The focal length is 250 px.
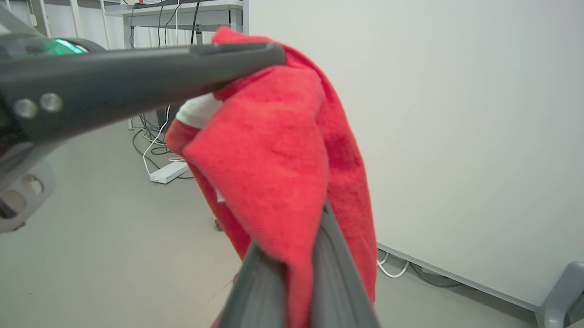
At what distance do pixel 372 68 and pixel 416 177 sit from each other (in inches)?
11.95

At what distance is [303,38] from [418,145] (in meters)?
0.424

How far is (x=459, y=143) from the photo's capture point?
554mm

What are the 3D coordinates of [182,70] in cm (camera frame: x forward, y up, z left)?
(7.2, 2.7, 3.2)

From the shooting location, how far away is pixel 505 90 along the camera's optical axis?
475mm

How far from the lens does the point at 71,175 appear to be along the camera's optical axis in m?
1.256

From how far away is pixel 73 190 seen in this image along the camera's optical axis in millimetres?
1130

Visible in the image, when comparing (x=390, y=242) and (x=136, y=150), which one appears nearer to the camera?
(x=390, y=242)

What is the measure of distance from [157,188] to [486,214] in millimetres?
1249

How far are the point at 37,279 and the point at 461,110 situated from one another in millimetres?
1214

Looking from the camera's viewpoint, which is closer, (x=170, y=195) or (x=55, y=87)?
(x=55, y=87)

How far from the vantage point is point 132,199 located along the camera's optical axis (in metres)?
1.077

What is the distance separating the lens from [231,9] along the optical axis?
38.38 inches

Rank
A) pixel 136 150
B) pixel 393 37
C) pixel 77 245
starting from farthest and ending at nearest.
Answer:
pixel 136 150
pixel 77 245
pixel 393 37

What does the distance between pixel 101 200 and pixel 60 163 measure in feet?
1.896

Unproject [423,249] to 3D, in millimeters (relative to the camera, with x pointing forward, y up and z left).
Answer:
(692, -247, -378)

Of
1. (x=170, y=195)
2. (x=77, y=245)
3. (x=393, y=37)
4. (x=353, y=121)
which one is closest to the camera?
(x=393, y=37)

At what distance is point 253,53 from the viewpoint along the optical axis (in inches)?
3.17

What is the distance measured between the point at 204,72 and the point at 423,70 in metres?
0.604

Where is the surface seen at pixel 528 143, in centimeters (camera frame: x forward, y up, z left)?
(48.1, 4.4, -49.3)

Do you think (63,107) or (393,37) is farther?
(393,37)

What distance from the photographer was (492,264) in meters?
0.598

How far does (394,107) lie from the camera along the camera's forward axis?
2.004ft
